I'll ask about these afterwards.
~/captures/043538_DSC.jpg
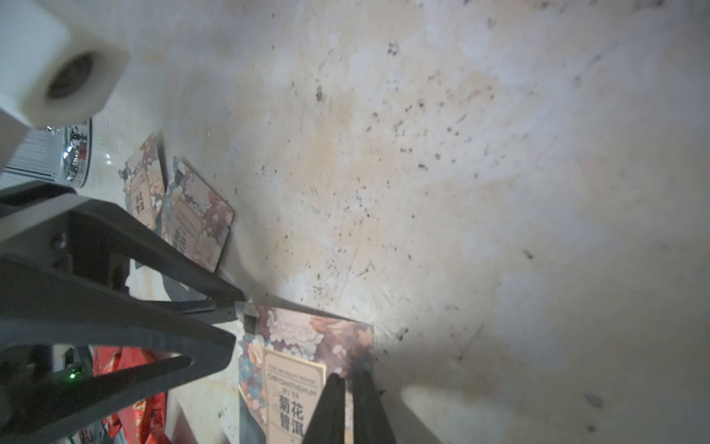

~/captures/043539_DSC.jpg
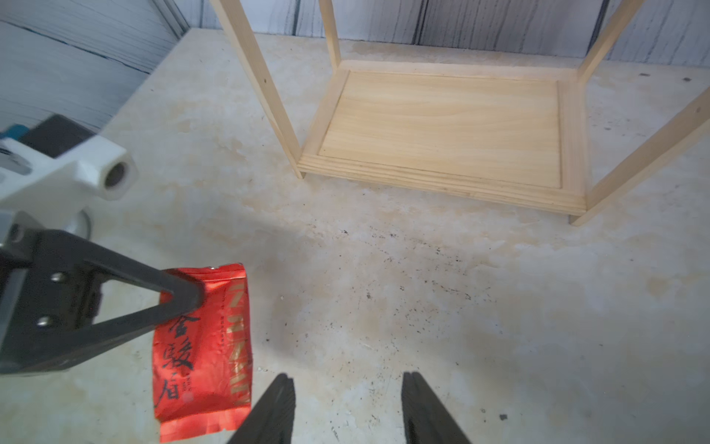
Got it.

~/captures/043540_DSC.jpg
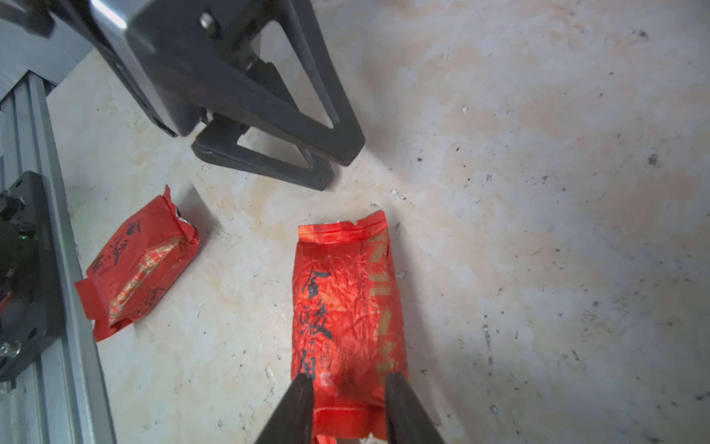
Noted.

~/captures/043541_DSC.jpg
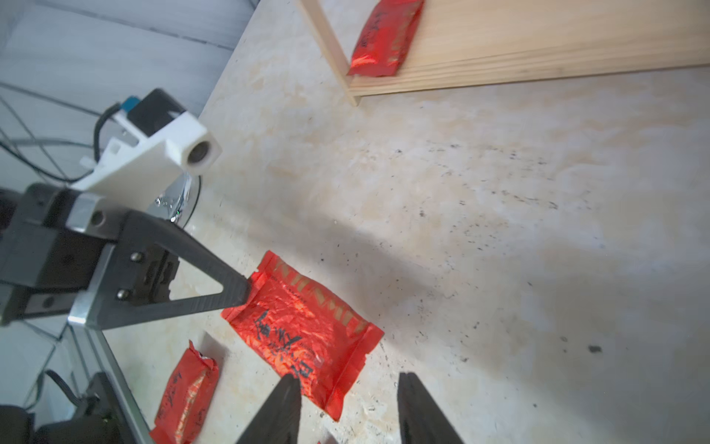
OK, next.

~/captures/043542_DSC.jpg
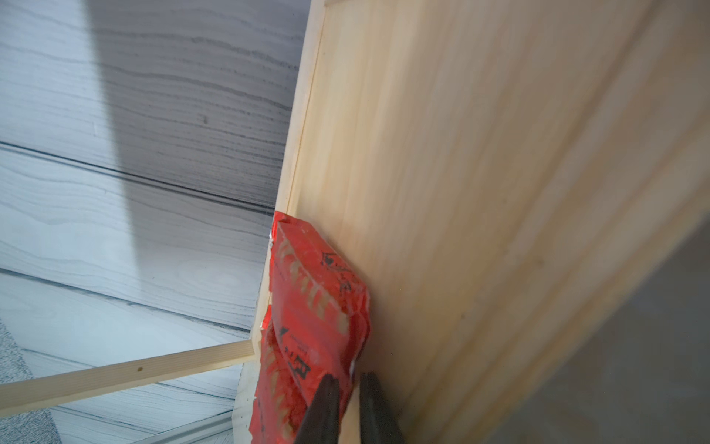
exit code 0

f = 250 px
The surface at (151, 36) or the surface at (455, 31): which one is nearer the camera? the surface at (455, 31)
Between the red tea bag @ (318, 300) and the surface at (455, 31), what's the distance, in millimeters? 89 mm
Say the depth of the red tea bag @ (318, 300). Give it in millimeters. 93 mm
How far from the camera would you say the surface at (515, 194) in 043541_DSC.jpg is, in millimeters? 190 mm
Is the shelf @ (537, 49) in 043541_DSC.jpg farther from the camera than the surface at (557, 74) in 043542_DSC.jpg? yep
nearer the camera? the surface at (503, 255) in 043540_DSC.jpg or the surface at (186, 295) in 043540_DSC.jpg the surface at (503, 255) in 043540_DSC.jpg
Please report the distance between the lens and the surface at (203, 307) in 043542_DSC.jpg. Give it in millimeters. 344 mm
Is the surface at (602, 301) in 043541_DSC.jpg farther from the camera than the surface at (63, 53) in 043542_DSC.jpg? nope
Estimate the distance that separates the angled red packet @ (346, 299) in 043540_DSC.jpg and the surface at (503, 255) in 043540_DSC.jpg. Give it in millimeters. 82 mm
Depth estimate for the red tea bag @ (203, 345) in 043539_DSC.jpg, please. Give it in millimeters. 147 mm
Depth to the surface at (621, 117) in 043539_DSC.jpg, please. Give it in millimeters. 274 mm
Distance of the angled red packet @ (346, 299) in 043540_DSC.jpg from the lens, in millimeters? 107 mm
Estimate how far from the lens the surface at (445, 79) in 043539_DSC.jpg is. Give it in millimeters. 315 mm
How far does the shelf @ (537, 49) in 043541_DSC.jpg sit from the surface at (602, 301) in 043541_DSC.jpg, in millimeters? 177 mm
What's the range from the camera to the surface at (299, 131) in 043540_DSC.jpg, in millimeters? 101 mm
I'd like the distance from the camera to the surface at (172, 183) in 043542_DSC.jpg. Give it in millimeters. 245 mm
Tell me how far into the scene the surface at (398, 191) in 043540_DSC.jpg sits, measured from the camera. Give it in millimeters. 150 mm
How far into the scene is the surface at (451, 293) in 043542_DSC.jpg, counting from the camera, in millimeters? 68 mm
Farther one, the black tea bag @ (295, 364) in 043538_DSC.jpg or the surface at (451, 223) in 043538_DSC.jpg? the black tea bag @ (295, 364) in 043538_DSC.jpg
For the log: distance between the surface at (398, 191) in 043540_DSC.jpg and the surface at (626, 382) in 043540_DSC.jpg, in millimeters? 125 mm
